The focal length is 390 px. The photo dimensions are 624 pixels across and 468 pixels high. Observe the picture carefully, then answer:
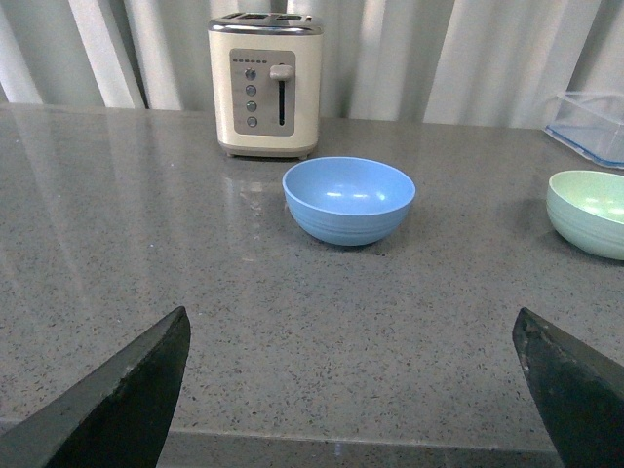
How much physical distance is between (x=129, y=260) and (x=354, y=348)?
0.227 m

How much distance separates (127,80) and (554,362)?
87.1cm

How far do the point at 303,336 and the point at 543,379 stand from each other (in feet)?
0.712

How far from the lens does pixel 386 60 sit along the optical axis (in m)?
0.730

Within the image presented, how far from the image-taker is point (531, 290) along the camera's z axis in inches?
13.75

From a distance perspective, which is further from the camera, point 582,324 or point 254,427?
point 582,324

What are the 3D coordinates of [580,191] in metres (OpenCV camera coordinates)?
(0.316, -0.057, 0.453)

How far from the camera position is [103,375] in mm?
73

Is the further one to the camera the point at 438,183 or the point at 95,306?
the point at 438,183

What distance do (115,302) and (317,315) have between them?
166mm

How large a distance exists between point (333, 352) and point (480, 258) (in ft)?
0.645

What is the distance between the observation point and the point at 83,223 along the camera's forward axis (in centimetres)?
42.0

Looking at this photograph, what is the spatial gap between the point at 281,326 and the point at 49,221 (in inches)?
11.90

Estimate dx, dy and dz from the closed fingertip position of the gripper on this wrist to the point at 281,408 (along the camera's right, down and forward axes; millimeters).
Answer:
(-28, 84, 141)

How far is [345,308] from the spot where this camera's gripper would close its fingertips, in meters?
0.223

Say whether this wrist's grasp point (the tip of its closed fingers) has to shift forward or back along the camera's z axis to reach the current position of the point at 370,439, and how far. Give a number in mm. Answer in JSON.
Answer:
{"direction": "forward", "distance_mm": 127}

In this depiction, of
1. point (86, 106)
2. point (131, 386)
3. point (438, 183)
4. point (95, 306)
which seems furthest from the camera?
point (86, 106)

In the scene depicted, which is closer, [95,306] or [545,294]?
[95,306]

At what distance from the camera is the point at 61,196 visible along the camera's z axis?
1.546ft

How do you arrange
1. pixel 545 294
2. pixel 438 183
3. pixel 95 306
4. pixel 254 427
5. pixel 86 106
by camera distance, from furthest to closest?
pixel 86 106 > pixel 438 183 > pixel 545 294 > pixel 95 306 > pixel 254 427

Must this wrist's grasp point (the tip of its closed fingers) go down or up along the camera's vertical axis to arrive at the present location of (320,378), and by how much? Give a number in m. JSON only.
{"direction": "down", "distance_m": 0.072}

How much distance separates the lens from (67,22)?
0.732 m

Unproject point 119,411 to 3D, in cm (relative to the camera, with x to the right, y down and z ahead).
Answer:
(-3.5, 3.1, 6.9)

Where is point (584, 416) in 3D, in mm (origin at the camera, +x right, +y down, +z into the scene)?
(55, 36, 78)

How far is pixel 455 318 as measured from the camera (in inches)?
12.42

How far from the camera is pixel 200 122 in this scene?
29.50 inches

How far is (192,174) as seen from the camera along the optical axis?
0.542 metres
